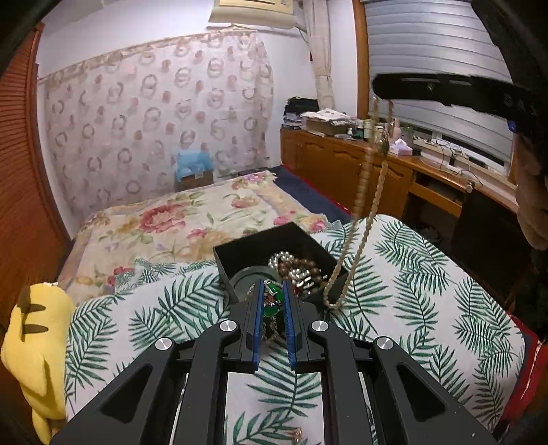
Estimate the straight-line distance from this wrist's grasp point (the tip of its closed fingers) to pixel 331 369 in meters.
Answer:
0.077

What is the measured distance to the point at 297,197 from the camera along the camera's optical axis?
1.168 m

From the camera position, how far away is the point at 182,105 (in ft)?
5.009

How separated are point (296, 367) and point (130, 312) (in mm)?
283

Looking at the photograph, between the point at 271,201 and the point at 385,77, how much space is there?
1.051 meters

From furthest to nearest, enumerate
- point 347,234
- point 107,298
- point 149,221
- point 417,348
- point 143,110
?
1. point 143,110
2. point 149,221
3. point 347,234
4. point 107,298
5. point 417,348

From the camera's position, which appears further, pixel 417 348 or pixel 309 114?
pixel 309 114

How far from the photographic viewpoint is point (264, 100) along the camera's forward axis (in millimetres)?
1840

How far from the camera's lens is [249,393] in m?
0.168

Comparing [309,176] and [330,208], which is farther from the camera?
[309,176]

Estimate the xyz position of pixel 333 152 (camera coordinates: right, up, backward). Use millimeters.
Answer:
(486, 658, -1592)

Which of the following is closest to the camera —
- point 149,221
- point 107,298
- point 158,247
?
point 107,298

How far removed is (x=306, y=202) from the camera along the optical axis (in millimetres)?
1110

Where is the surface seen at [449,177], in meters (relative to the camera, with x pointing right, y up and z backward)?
(1.025, 0.322, -0.875)

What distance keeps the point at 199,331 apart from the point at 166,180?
1.925 m

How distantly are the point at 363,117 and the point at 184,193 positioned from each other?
1677mm

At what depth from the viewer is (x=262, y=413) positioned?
0.150m

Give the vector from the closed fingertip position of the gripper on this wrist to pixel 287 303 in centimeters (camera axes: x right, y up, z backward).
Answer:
(0.7, 0.1, 3.3)

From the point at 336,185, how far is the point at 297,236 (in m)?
1.499

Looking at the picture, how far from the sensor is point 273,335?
0.225 m

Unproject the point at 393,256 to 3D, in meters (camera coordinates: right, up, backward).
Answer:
(0.212, -0.042, -0.330)

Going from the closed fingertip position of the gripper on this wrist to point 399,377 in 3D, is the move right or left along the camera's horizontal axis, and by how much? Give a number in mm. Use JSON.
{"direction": "right", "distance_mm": 41}

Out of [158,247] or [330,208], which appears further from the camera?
[330,208]

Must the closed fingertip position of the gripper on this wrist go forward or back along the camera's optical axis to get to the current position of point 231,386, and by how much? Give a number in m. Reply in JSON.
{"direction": "forward", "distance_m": 0.044}

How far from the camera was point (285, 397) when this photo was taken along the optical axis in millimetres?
165

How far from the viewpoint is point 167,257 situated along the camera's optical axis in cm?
74.7

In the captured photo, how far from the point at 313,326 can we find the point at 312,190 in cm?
119.7
